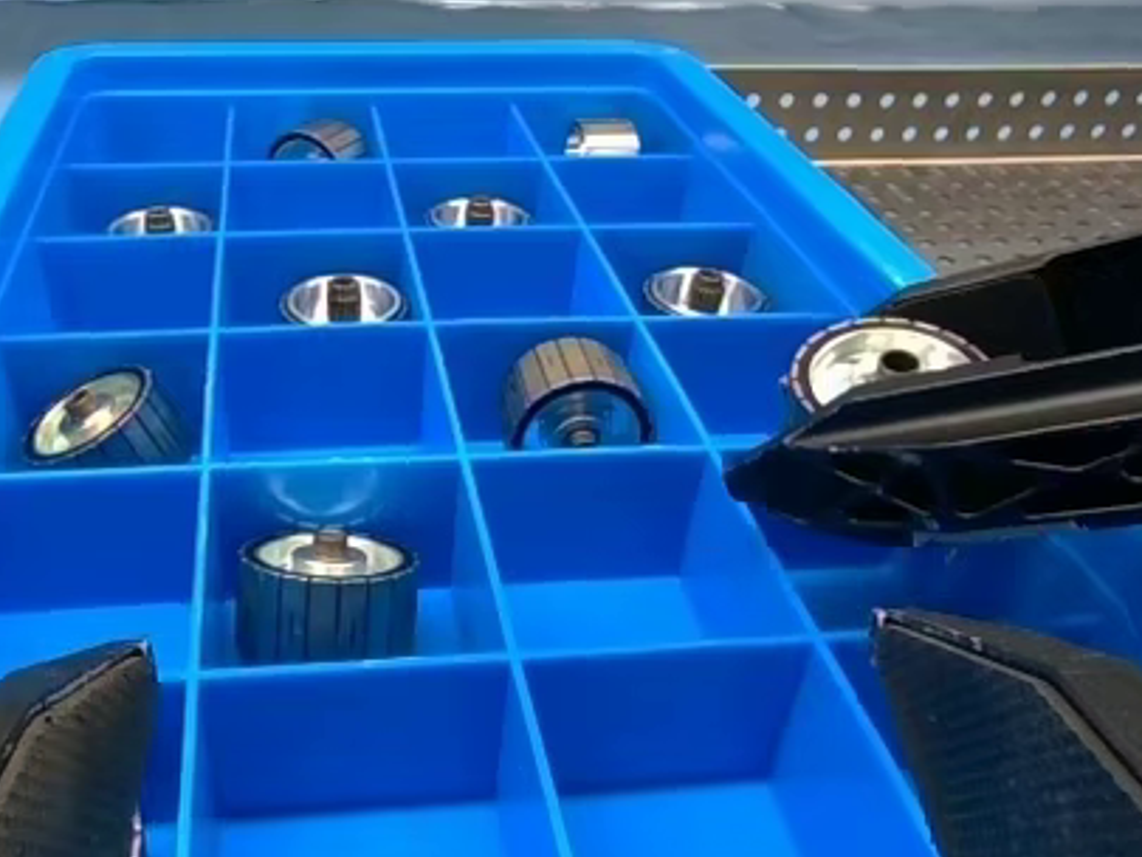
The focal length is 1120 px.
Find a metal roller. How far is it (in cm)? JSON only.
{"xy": [328, 593], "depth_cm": 20.3}
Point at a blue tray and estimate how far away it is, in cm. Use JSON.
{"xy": [604, 833], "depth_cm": 19.3}
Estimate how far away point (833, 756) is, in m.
0.176
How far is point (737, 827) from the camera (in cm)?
19.3
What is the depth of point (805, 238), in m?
0.285
